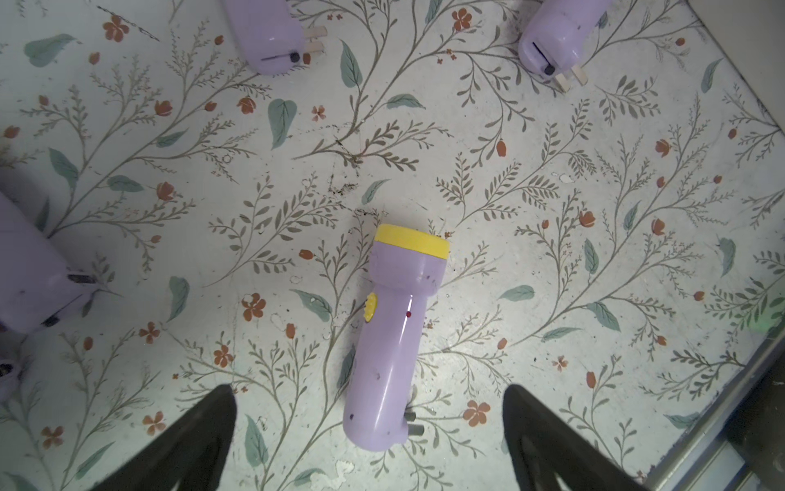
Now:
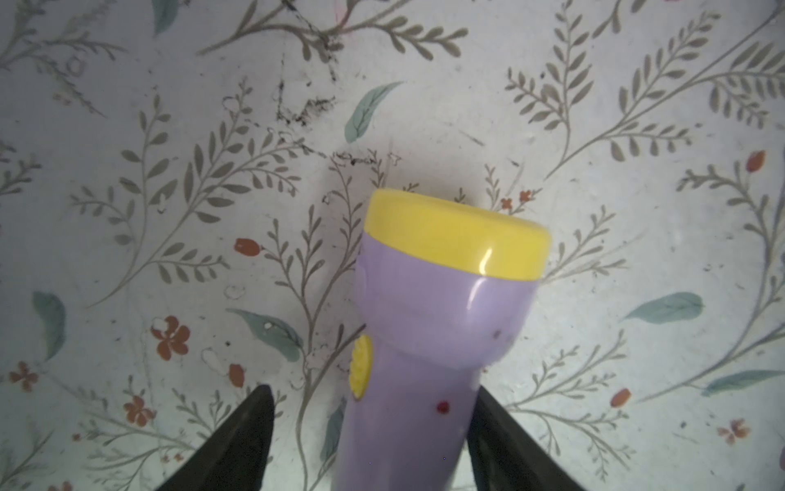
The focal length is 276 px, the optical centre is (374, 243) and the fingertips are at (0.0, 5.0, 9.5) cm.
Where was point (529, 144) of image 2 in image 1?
[447, 210]
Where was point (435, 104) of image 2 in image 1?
[404, 190]
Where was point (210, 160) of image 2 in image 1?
[291, 208]
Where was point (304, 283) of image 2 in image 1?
[335, 275]
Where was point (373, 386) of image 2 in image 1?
[377, 311]
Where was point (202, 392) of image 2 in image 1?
[267, 342]
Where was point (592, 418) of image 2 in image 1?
[489, 356]
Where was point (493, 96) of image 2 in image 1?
[430, 188]
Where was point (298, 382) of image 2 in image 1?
[327, 335]
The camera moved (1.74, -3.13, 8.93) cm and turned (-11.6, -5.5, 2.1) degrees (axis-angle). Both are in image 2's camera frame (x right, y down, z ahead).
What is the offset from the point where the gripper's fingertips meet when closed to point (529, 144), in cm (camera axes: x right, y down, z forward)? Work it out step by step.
Same point in image 1: (447, 210)
Lens distortion: small
With the camera's turn undone = (447, 210) rotated by (11.6, 5.5, -2.1) degrees = (478, 146)
Shift in x = 478 - 529 = -51 px
Pixels from centre = 478 - 374 = 104 px
Depth = (focal length * move right - pixels from centre * move ahead) / shift = (276 * 1.74 - 104 * 8.93) / (-51) = (480.24 - 928.72) / (-51) = -448.48 / (-51) = 8.8 cm
Right of the camera ≈ 5.0 cm
Down from the camera ≈ -3.0 cm
Offset = (right, down, depth) - fingertips = (5.0, -3.0, 8.8) - (0.0, 5.0, 9.5) = (5.0, -8.0, -0.7) cm
Between the fingers? no
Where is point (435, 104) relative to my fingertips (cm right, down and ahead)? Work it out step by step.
Same point in image 1: (404, 190)
Lens distortion: small, but non-square pixels can throw off triangulation
Depth by eye ≈ 9.1 cm
Right of the camera ≈ 2.0 cm
Down from the camera ≈ -4.3 cm
Offset = (right, down, depth) - fingertips = (2.0, -4.3, 9.1) - (0.0, 5.0, 9.5) = (2.0, -9.3, -0.4) cm
Between the fingers? no
